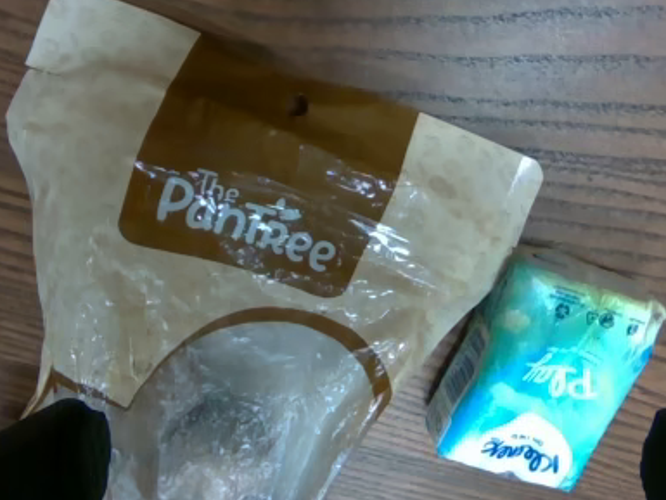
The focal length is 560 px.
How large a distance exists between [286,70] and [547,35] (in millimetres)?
80

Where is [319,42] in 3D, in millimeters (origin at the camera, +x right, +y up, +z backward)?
(-4, 63, -170)

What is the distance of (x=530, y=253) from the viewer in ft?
0.584

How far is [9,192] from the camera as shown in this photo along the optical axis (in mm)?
194

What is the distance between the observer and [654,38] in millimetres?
162

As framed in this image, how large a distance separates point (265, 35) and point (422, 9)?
4.8 centimetres

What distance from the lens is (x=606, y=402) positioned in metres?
0.178

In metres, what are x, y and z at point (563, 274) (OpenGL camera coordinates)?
(0.071, -0.007, -0.169)

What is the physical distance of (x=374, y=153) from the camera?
0.534 feet

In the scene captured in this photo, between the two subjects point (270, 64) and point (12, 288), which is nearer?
point (270, 64)

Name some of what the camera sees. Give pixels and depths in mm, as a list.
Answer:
- brown snack pouch [248, 269]: 174 mm
- teal tissue pack [550, 381]: 175 mm

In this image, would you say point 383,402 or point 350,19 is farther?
point 383,402

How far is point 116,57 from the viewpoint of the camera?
16.4 centimetres

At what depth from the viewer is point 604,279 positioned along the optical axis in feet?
0.580

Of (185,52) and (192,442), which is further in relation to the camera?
(192,442)

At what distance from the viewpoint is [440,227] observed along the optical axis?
0.553ft

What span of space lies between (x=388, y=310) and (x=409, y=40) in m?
0.084

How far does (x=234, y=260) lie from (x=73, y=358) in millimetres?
55
